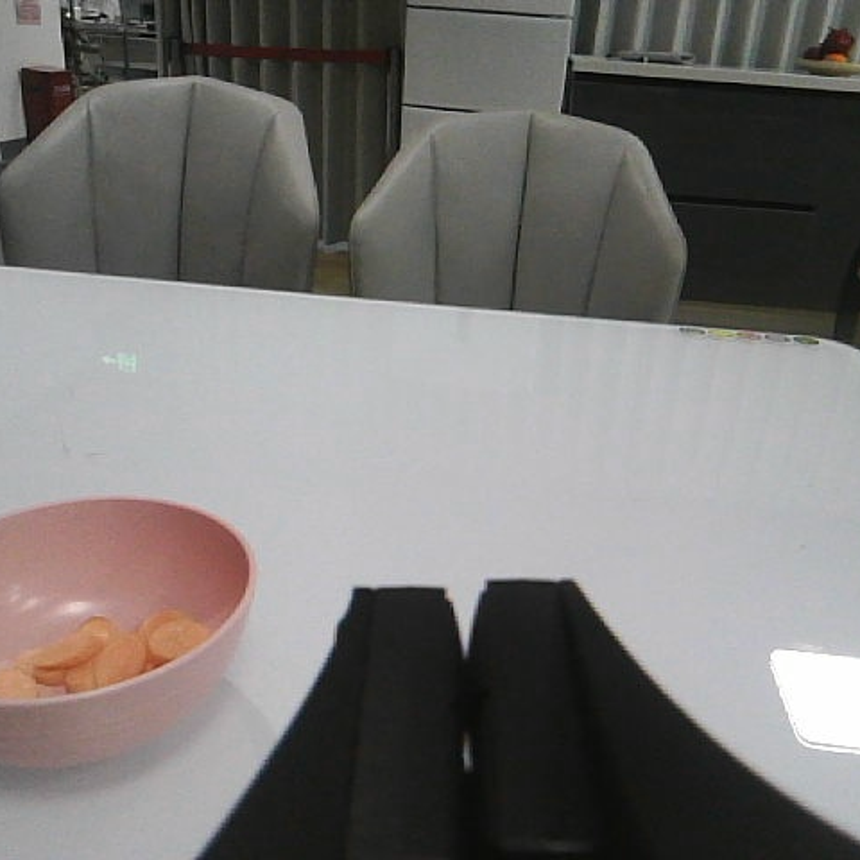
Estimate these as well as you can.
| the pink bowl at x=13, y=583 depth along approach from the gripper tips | 0.226 metres |
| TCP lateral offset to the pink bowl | 0.186 metres left |
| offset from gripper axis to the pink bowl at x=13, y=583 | 0.186 metres left, then 0.129 metres down |
